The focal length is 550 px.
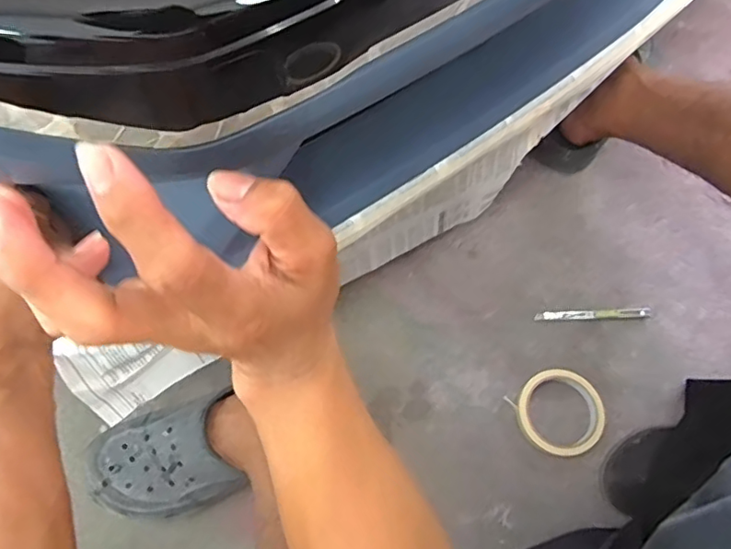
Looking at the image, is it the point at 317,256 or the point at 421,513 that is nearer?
the point at 317,256

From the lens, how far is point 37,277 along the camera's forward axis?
164 mm

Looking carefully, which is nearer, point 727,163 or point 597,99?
point 727,163

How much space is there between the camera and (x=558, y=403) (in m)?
0.665

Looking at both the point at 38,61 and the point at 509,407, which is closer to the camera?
the point at 38,61

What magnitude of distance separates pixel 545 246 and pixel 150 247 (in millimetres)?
649

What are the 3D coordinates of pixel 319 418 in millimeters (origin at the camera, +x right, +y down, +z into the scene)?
(-23, 72, 278)

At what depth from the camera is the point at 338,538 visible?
287 millimetres

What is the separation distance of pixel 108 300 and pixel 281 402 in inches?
4.79

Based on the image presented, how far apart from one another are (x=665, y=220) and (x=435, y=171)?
0.399 metres

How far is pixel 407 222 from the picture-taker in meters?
0.640

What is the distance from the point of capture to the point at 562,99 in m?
0.595

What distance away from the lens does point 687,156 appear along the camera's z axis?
0.633m

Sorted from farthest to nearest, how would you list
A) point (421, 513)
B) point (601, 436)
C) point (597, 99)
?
point (597, 99) > point (601, 436) > point (421, 513)

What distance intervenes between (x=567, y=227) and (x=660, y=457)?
301 millimetres

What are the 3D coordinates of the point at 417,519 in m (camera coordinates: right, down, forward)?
(0.029, 0.137, 0.310)

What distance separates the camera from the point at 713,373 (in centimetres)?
67.7

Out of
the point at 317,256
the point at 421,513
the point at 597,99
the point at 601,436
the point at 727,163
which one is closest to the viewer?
the point at 317,256

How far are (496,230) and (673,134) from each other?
23.4 cm

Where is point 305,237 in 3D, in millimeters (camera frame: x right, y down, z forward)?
(-25, -15, 227)

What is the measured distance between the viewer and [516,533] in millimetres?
620

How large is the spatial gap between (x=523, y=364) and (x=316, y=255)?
20.07 inches

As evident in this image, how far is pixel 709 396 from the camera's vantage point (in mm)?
656
